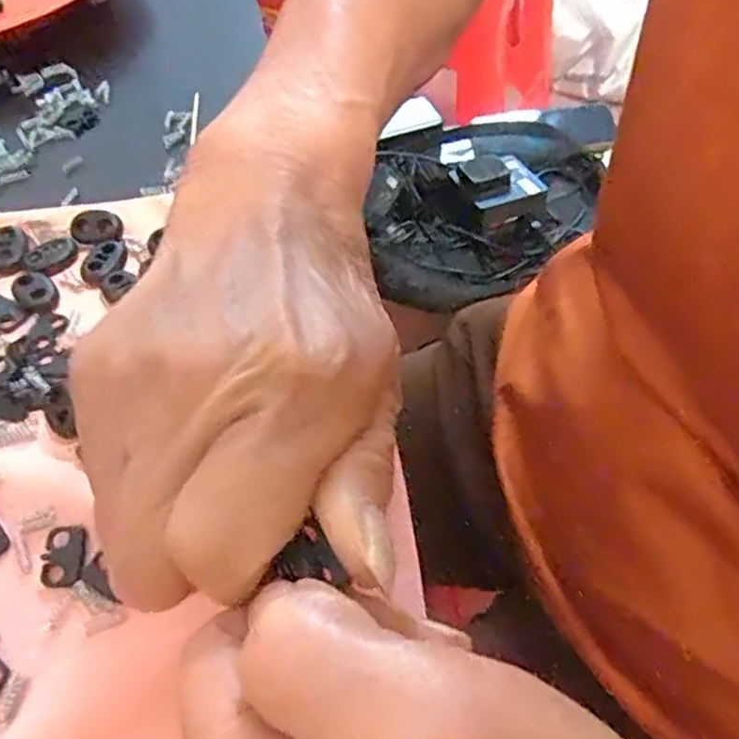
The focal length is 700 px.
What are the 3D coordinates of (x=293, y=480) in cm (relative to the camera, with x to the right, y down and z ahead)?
(-1.6, 2.3, 14.6)

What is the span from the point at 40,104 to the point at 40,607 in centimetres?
25.9

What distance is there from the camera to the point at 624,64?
1.467m

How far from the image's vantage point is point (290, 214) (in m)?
0.190

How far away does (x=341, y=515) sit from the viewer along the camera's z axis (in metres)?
0.149

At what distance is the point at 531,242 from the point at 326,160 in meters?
0.473

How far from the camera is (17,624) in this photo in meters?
0.204

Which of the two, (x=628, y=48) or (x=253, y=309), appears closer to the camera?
(x=253, y=309)

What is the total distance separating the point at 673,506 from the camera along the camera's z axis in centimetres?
30.6

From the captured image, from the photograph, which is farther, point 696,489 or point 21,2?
point 21,2

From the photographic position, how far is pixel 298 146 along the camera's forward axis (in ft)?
0.674

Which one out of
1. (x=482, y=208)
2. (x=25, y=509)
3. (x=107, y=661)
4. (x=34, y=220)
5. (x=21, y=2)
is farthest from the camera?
(x=482, y=208)

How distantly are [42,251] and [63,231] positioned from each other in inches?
0.48

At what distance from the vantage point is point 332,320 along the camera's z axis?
163mm

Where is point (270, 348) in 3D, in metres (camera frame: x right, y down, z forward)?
(-0.022, -0.005, 0.154)

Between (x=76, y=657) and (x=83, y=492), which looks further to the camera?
(x=83, y=492)

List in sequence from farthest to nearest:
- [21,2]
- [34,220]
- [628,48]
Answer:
[628,48] > [21,2] > [34,220]

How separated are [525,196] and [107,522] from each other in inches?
22.52

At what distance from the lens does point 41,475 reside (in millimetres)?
231

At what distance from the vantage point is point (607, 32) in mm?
1481

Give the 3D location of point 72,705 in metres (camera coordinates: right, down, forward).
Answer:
(-0.079, 0.090, 0.191)

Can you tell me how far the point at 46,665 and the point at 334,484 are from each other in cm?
10.9

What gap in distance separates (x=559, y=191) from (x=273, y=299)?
2.039 feet
